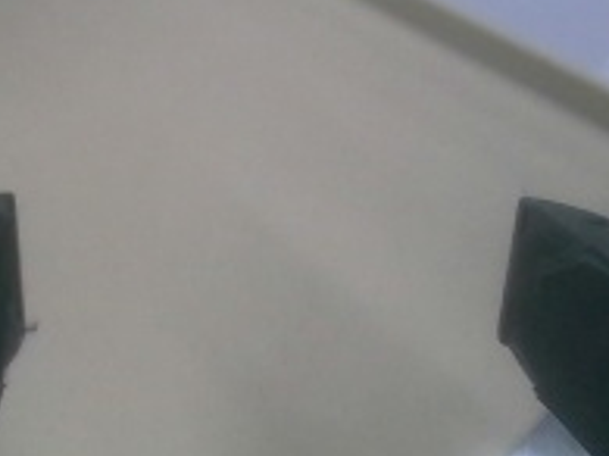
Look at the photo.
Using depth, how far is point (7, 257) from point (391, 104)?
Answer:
15.9 centimeters
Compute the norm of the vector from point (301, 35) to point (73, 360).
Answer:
13.5 centimeters
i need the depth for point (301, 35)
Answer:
24.1 centimeters
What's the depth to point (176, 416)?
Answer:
18.0 centimeters
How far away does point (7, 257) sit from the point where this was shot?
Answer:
8.6 centimeters
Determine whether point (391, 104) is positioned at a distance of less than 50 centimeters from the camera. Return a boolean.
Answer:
True
